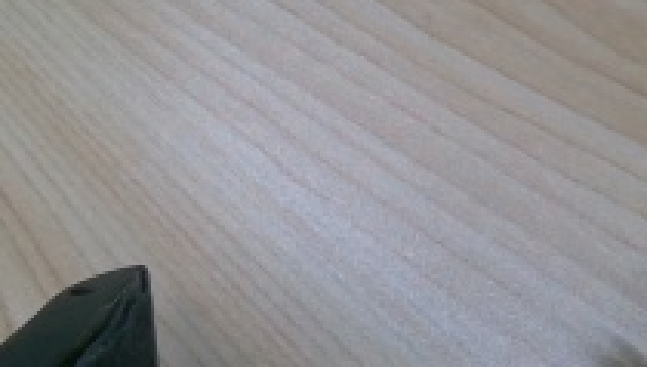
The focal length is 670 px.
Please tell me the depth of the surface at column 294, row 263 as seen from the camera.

About 0.114 m.

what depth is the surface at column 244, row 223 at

About 0.119 m.

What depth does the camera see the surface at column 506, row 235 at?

About 0.115 m.

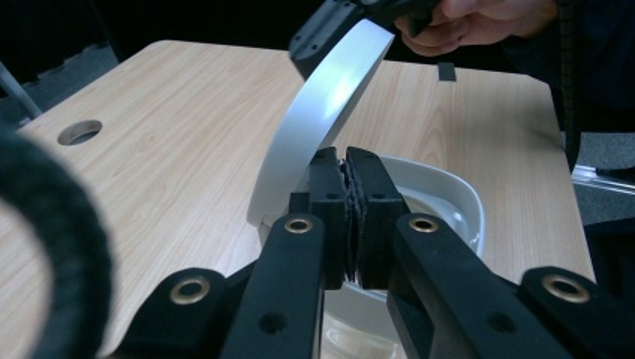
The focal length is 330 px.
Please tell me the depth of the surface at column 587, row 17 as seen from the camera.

About 0.228 m.

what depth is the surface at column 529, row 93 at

About 0.379 m.

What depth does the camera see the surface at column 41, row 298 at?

About 0.240 m.

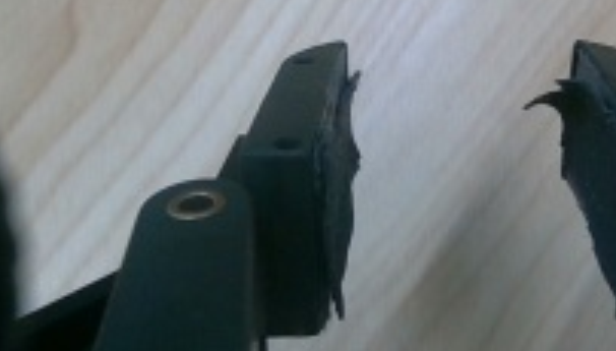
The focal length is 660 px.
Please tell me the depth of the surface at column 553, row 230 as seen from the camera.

About 0.128 m.

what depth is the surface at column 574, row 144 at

About 0.100 m.

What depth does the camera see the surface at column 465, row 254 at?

About 0.131 m.

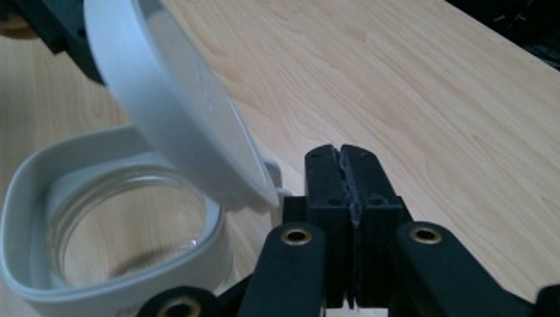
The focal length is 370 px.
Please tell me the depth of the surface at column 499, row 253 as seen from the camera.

About 0.246 m.

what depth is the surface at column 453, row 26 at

About 0.467 m.

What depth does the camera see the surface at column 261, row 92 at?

About 0.355 m.

